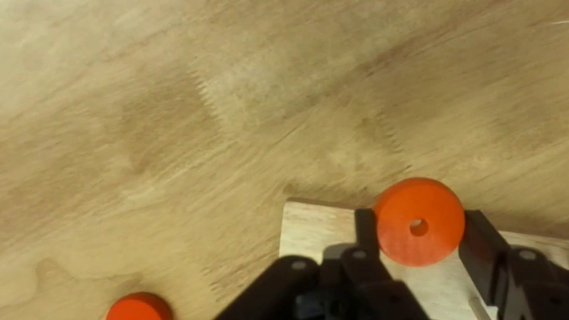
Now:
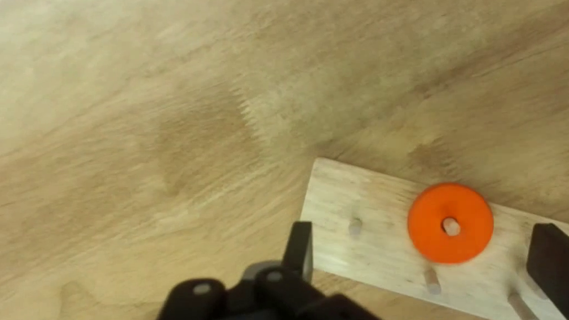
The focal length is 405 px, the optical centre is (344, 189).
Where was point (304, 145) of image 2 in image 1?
[259, 122]
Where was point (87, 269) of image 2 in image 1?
[60, 246]
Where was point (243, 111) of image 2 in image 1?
[201, 92]
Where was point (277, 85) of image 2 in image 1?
[232, 67]
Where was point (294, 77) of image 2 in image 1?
[247, 58]
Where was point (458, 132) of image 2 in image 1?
[399, 106]
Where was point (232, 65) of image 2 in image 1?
[188, 49]
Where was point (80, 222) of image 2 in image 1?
[51, 202]
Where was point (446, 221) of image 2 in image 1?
moved
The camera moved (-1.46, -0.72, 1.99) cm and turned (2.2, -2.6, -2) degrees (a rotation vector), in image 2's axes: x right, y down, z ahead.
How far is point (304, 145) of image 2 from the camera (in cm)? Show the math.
In image 1: (259, 122)
Lens distortion: small
With the camera's turn undone = (259, 122) rotated by (-2.2, 2.6, 2) degrees = (281, 136)
Shift in x = 281 - 304 = -23 px
Pixels from centre = 281 - 344 = -63 px
Depth = (focal length * move right - pixels from centre * move ahead) / shift = (405 * (-1.46) - (-63) * 1.99) / (-23) = (-591.3 - (-125.37)) / (-23) = -465.93 / (-23) = 20.3 cm
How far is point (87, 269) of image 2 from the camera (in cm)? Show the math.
In image 1: (60, 246)
Lens distortion: small
With the camera's turn undone = (60, 246) rotated by (-2.2, 2.6, 2) degrees = (83, 251)
Shift in y = 251 - 269 = -18 px
Pixels from centre = 251 - 189 = 62 px
Depth = (focal length * move down - pixels from centre * move ahead) / shift = (405 * (-0.72) - 62 * 1.99) / (-18) = (-291.6 - 123.38) / (-18) = -414.98 / (-18) = 23.1 cm
